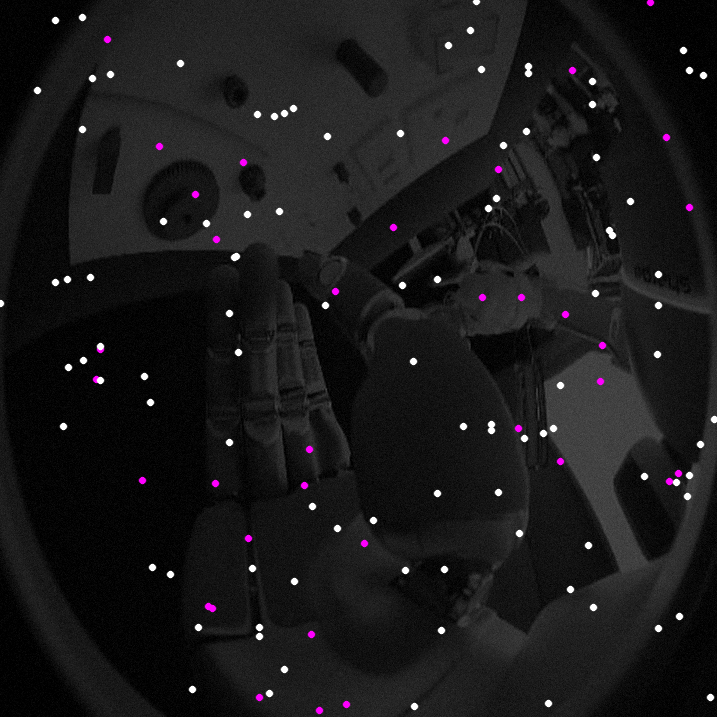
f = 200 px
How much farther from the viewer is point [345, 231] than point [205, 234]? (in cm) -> It's 19.7 centimeters farther away.
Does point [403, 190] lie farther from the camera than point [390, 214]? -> No.
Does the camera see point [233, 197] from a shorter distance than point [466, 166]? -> Yes.
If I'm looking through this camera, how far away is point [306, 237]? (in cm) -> Estimated at 29.2 centimeters.
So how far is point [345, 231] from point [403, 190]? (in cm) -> My estimate is 12.6 centimeters.
